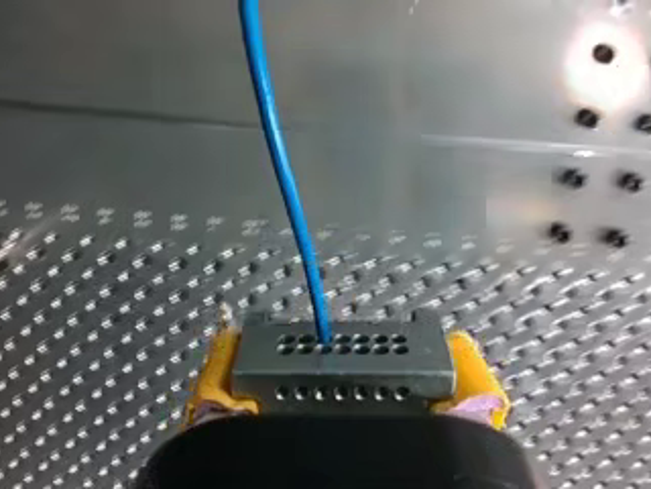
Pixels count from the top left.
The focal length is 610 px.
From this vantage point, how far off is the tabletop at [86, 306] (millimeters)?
361 mm
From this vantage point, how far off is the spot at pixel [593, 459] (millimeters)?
380 mm
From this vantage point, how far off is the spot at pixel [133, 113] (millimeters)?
320 mm
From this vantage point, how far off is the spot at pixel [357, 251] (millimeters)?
340 mm
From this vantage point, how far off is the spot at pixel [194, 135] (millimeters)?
322 mm
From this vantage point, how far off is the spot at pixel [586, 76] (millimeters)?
300 mm
